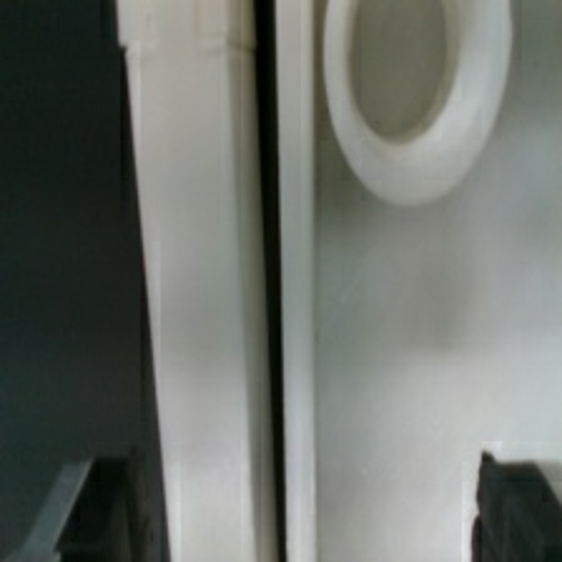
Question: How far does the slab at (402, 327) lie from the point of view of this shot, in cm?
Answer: Approximately 10.7 cm.

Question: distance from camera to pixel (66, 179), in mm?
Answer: Its depth is about 112 mm.

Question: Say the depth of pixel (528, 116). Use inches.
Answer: Approximately 3.8 in.

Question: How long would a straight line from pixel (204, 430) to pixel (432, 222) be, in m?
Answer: ~0.064 m

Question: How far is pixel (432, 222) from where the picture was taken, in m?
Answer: 0.102 m.

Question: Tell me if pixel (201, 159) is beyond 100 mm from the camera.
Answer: no

